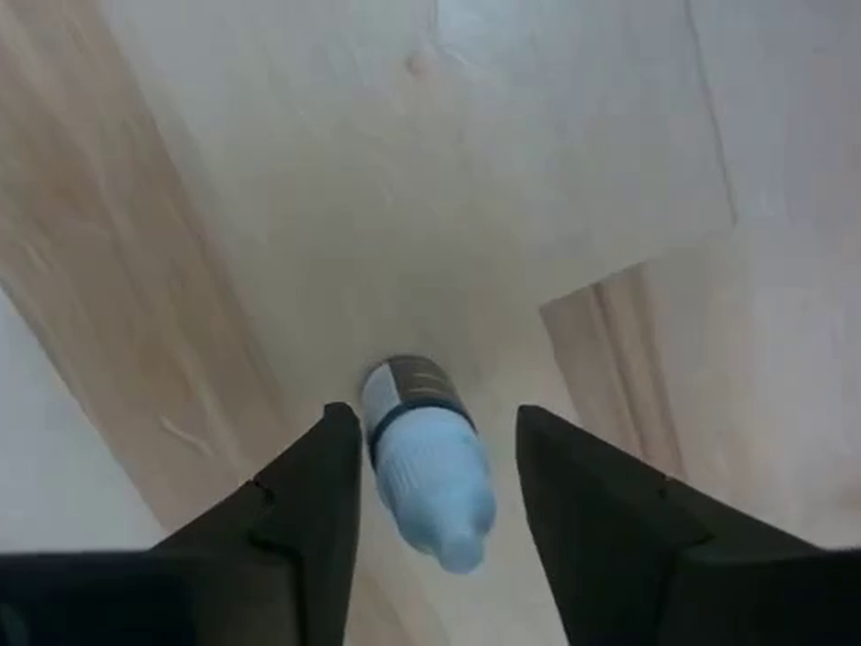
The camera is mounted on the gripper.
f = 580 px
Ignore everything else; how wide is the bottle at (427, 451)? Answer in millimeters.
18
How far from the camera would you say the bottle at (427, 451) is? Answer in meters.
0.090
